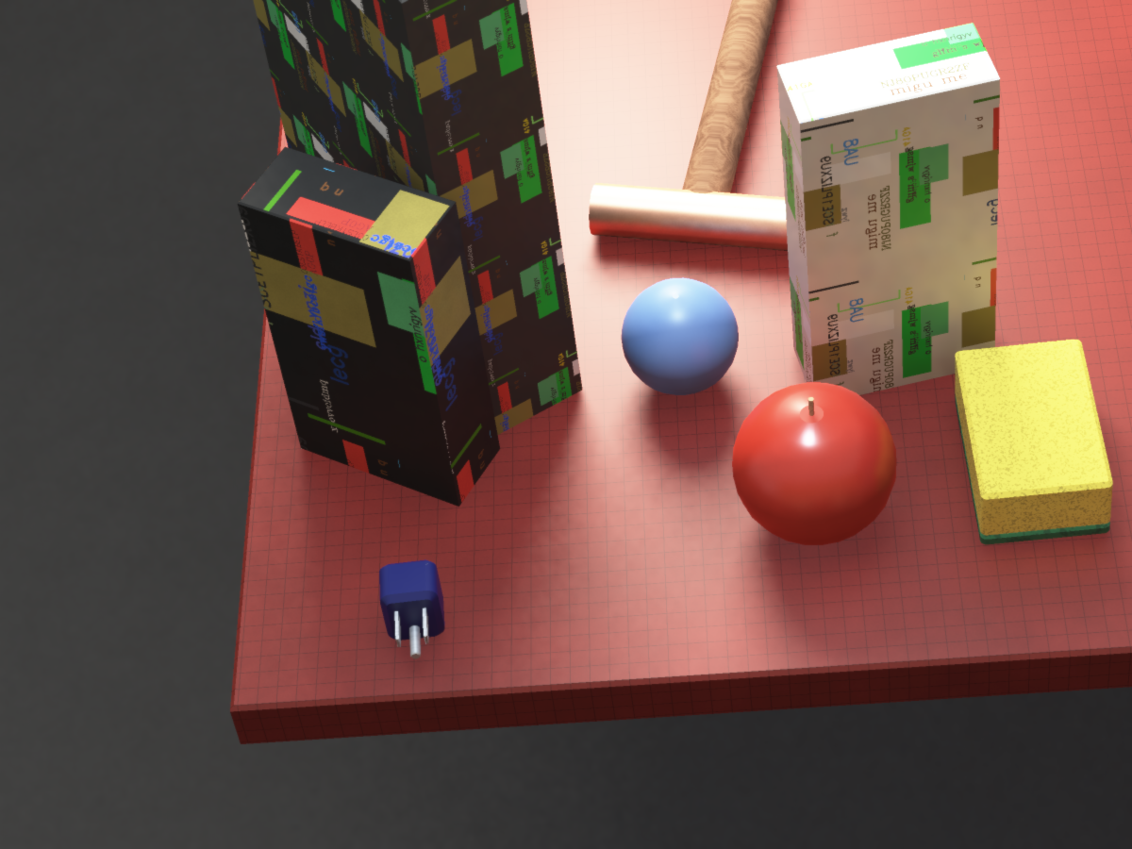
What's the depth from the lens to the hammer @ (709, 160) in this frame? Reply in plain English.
I'd say 1.47 m.
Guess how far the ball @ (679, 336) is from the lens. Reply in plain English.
Maybe 1.36 m.
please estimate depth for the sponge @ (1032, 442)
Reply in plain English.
Roughly 1.31 m.
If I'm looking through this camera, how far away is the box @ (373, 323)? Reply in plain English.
I'd say 1.29 m.
